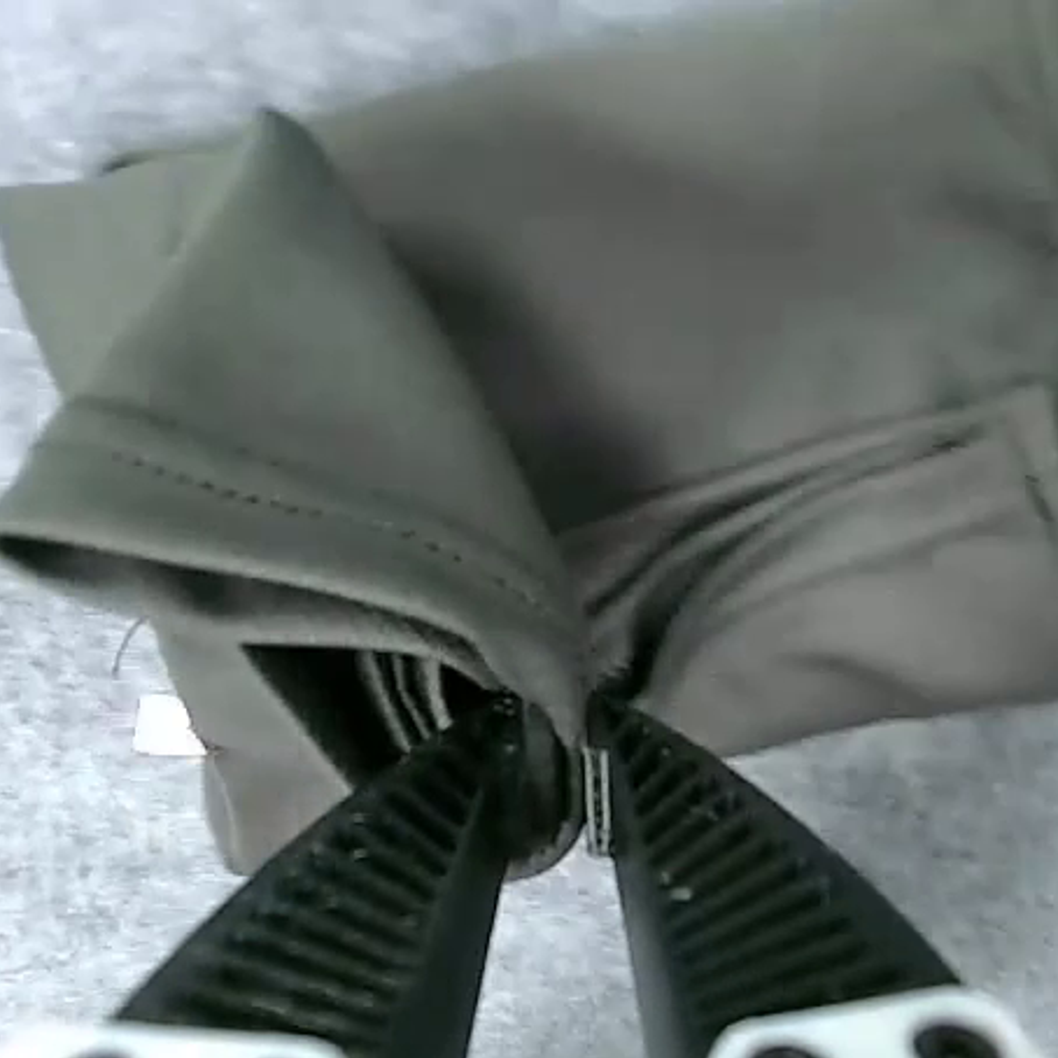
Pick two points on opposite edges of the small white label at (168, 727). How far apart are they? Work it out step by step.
Real size ~ 1.5 cm
Endpoints: (168, 693), (168, 756)
Size in the image = 756 - 693 = 63 px
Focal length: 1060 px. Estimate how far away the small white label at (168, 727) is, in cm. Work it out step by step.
Distance from the camera = focal length * real size / size in the image = 1060 * 1.5 / 63 = 25.2 cm
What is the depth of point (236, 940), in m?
0.09
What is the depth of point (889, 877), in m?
0.26
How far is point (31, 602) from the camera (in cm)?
23.5
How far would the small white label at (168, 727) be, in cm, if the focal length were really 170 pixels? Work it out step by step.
Distance from the camera = focal length * real size / size in the image = 170 * 1.5 / 63 = 4.0 cm
